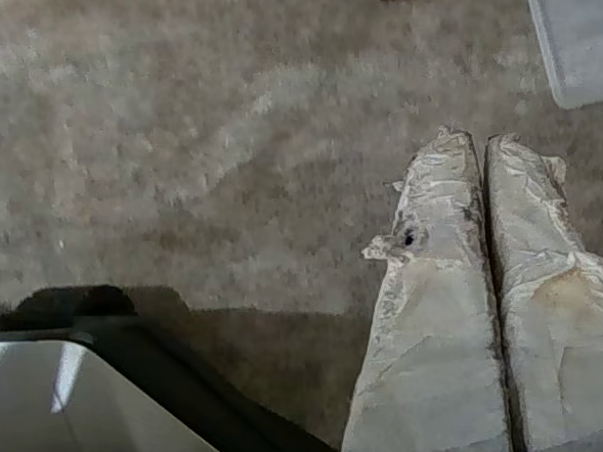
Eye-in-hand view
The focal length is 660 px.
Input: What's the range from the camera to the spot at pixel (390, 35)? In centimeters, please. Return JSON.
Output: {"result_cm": 59.5}
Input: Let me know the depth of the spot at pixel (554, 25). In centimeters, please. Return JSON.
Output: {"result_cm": 55.5}
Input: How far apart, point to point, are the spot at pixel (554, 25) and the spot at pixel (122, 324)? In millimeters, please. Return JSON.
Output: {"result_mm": 429}
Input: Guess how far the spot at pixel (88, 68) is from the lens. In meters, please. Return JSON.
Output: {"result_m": 0.671}
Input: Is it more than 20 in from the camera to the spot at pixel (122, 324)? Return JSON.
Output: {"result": false}
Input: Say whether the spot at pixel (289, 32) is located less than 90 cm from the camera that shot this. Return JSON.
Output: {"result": true}
